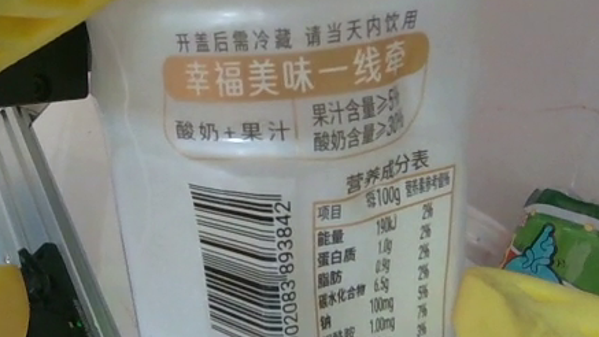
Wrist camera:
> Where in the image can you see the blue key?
not in this picture
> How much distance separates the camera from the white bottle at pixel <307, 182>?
7.3 cm
